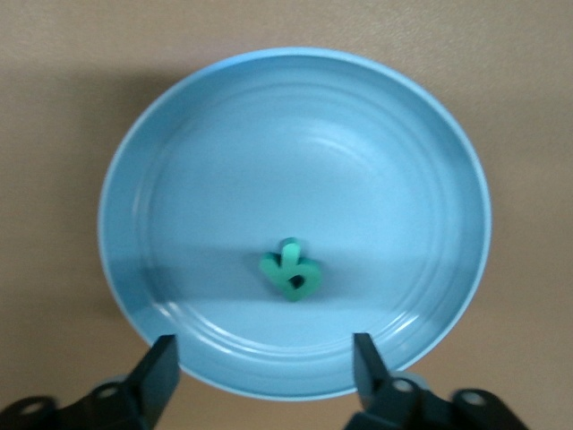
Operator: How far to go forward till I'm level with the blue plate seen at 317,147? Measure in inches. Round it. Digits only.
Robot: 1
Operator: Is the blue plate seen at 317,147 positioned to the left or right of the gripper in this frame?
Robot: right
Operator: To aim at the blue plate seen at 317,147, must I shift up or down in what my camera sees?
Robot: up
